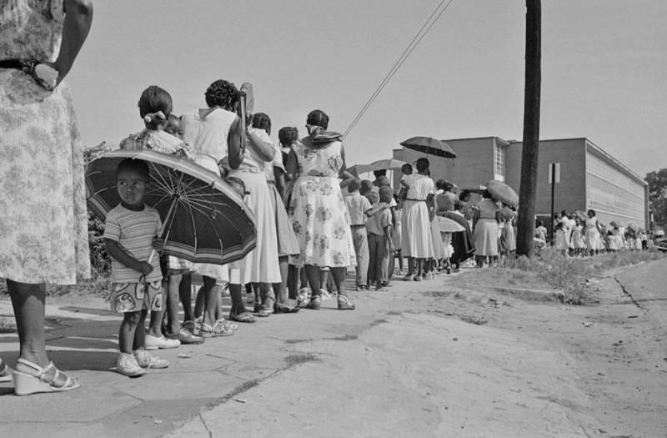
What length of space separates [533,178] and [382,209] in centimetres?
666

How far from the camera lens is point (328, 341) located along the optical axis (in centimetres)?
508

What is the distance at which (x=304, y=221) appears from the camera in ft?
23.2

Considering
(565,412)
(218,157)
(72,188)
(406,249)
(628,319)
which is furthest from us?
(406,249)

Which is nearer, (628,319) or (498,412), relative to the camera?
(498,412)

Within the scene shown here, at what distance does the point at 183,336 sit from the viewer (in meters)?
4.91

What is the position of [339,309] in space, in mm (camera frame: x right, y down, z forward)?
(65, 936, 7262)

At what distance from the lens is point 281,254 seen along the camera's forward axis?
6.47 metres

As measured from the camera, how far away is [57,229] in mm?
3346

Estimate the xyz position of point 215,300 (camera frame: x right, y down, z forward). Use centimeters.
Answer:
(-89, 62, 529)

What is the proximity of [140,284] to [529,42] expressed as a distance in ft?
44.7

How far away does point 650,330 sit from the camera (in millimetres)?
7406

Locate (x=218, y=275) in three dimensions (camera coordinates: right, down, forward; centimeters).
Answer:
(-86, 42, 521)

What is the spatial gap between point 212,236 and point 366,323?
7.79 feet

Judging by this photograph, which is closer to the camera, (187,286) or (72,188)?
(72,188)

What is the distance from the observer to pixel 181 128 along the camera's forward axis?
542cm

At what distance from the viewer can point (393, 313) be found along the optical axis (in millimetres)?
7199

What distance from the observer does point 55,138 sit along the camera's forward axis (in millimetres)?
3355

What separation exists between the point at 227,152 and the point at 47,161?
2.15 m

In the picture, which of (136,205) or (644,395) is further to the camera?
(644,395)

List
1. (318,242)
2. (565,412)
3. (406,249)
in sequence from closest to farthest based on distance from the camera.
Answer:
(565,412), (318,242), (406,249)

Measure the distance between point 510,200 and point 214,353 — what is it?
535 inches

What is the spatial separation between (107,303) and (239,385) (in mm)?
4714
